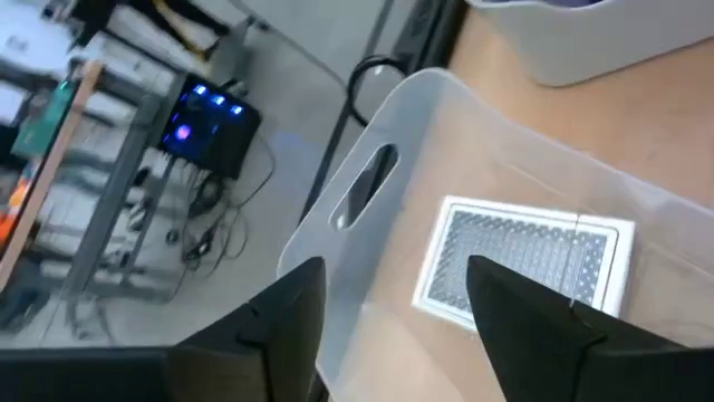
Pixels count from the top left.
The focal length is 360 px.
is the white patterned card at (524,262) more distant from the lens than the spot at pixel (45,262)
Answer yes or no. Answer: No
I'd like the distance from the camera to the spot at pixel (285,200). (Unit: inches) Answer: Depth: 71.8 in.
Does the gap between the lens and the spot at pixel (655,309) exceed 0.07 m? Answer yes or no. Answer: Yes
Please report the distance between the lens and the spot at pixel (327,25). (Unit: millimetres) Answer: Maybe 2045 mm.
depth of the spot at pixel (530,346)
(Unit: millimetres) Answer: Roughly 72 mm from the viewpoint.
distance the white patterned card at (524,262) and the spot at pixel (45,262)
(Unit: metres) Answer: It's about 2.640 m.
